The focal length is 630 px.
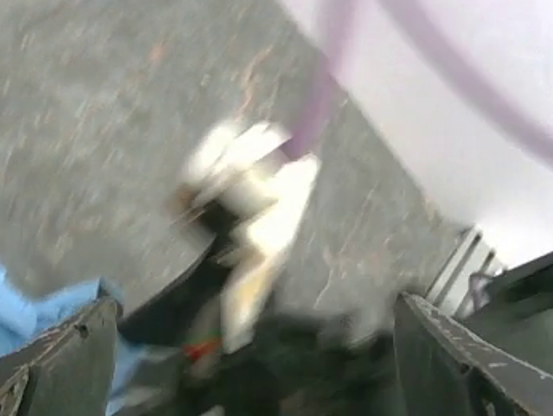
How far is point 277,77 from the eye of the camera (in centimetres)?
72.7

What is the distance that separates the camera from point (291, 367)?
0.807 feet

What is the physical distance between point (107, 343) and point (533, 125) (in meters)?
0.733

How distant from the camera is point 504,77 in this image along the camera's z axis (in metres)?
0.760

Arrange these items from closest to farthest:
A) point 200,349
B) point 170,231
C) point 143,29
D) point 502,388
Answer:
point 502,388 < point 200,349 < point 170,231 < point 143,29

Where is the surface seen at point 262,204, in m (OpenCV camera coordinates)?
(-0.004, -0.001, 0.202)

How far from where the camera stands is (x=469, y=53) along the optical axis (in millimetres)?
769

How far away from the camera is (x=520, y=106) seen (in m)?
0.764

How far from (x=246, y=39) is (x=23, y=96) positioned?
312 mm

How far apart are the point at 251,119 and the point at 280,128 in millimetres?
39

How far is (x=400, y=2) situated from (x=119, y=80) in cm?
39.5

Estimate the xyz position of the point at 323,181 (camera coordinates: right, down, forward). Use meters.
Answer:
(0.051, -0.028, 0.686)

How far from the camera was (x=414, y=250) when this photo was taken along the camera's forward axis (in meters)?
0.738

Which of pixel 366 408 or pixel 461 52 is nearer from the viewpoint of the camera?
pixel 366 408

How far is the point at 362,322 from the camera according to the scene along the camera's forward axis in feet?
2.011

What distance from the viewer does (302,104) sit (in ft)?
2.413

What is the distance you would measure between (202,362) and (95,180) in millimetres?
289

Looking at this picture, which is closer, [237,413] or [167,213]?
[237,413]

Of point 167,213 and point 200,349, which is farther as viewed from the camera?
point 167,213

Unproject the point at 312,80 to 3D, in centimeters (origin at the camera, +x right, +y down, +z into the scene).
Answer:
(4.4, -15.5, 77.4)

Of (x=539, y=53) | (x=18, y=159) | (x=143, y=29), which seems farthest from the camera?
(x=539, y=53)

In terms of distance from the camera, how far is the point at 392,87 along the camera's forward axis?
827 millimetres

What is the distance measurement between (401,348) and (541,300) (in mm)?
105
